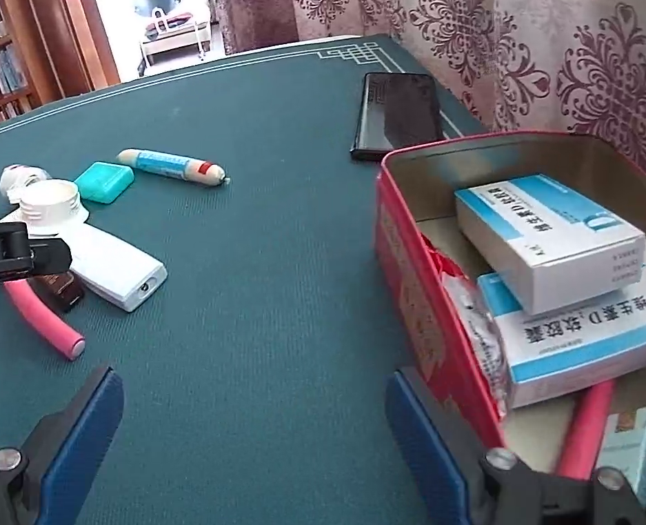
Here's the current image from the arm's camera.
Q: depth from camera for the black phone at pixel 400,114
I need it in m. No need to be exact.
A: about 0.37 meters
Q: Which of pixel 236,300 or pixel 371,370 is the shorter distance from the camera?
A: pixel 371,370
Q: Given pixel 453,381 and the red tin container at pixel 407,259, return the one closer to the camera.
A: pixel 453,381
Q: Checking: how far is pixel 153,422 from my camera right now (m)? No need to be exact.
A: about 0.19 meters
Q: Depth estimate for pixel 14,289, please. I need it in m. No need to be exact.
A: about 0.22 meters
